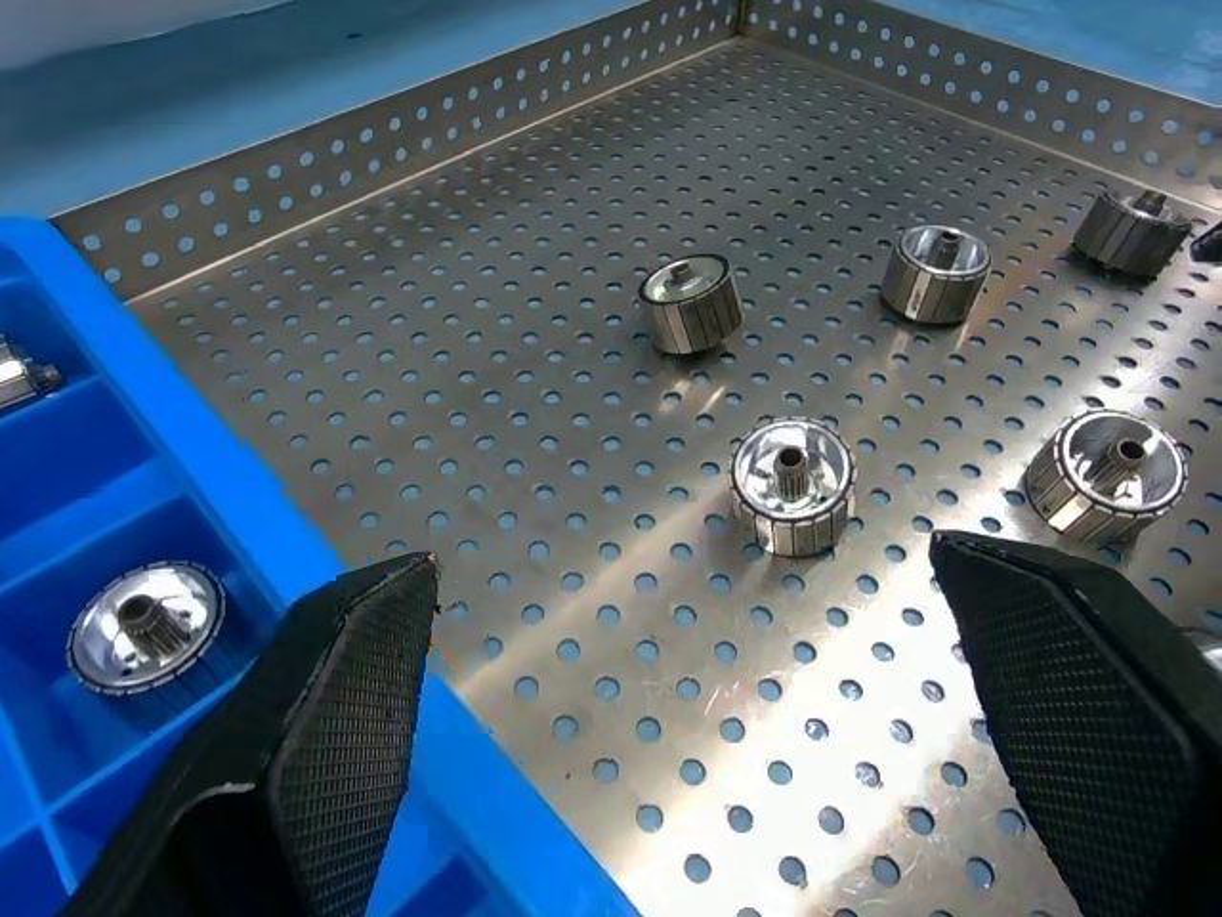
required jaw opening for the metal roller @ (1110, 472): 1.7 inches
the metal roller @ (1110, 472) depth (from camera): 9.0 inches
